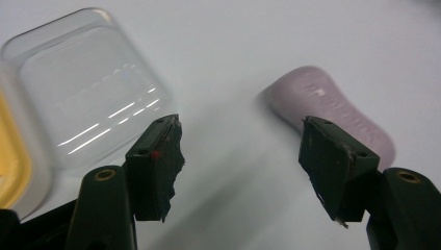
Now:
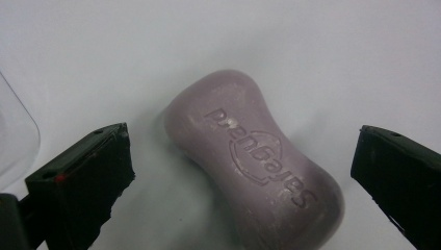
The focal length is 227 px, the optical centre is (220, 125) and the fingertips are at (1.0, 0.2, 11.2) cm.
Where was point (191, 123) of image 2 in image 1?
[294, 91]
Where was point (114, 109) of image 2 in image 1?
[228, 89]
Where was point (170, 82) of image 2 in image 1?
[262, 76]
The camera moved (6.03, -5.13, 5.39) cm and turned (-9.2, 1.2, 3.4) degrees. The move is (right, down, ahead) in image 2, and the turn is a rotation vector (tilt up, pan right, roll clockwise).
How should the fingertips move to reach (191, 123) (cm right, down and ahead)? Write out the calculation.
Match in image 1: (294, 91)
Lens distortion: small
With the camera's turn undone = (294, 91) rotated by (9.2, -1.2, -3.4) degrees = (288, 48)
Disparity in x = 288 - 191 = 97 px
Pixels from centre = 288 - 220 = 68 px
Depth = (focal length * move right - pixels from centre * move ahead) / disparity = (227 * 6.03 - 68 * 5.39) / 97 = (1368.81 - 366.52) / 97 = 1002.29 / 97 = 10.3 cm
Right of the camera = (x - centre x) * depth / focal length = (191 - 220) * 10.3 / 227 = -1.3 cm
Down from the camera = (y - centre y) * depth / focal length = (123 - 125) * 10.3 / 227 = -0.1 cm
From the fingertips = (right, down, depth) - fingertips = (-1.3, -0.1, 10.3) - (1.0, 0.2, 11.2) = (-2.3, -0.3, -0.9) cm
Is that point where the fingertips would close? maybe
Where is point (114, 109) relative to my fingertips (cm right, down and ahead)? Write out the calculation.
Match in image 1: (228, 89)
Lens distortion: small
With the camera's turn undone = (228, 89) rotated by (9.2, -1.2, -3.4) degrees = (220, 50)
Disparity in x = 220 - 114 = 106 px
Pixels from centre = 220 - 220 = 0 px
Depth = (focal length * move right - pixels from centre * move ahead) / disparity = (227 * 6.03 - 0 * 5.39) / 106 = (1368.81 - 0) / 106 = 1368.81 / 106 = 12.9 cm
Right of the camera = (x - centre x) * depth / focal length = (114 - 220) * 12.9 / 227 = -6.0 cm
Down from the camera = (y - centre y) * depth / focal length = (109 - 125) * 12.9 / 227 = -0.9 cm
From the fingertips = (right, down, depth) - fingertips = (-6.0, -0.9, 12.9) - (1.0, 0.2, 11.2) = (-7.0, -1.1, 1.7) cm
Is that point where the fingertips would close? no
